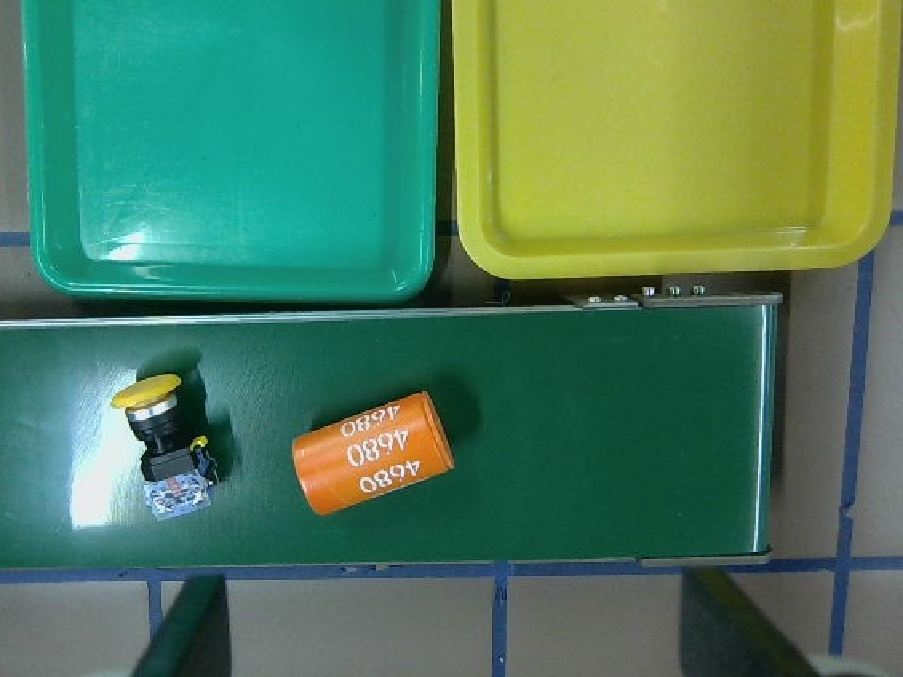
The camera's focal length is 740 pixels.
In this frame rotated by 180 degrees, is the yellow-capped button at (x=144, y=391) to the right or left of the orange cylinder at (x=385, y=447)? Right
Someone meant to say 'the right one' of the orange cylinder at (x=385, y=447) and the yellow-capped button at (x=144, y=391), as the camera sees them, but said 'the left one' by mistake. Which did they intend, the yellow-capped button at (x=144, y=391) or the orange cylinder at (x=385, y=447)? The orange cylinder
